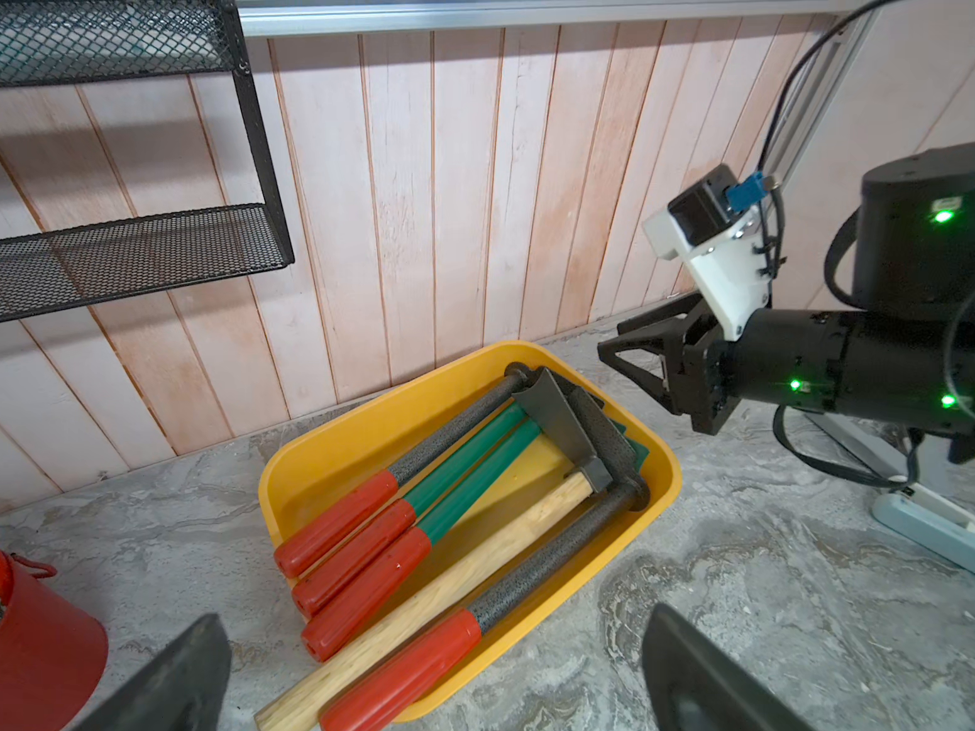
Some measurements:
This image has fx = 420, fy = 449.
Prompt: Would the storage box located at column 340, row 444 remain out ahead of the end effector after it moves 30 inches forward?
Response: no

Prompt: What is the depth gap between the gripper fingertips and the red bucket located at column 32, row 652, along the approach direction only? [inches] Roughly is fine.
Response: 4 inches

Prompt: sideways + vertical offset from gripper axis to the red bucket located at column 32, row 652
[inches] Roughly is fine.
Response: left: 11 inches and down: 7 inches

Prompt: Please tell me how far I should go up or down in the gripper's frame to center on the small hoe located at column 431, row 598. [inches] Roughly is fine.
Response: down: 7 inches

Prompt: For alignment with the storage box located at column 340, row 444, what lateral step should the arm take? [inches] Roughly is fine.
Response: left: 4 inches

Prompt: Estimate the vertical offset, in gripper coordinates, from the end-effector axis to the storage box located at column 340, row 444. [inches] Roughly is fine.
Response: down: 6 inches

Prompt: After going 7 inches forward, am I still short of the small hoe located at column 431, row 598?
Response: no

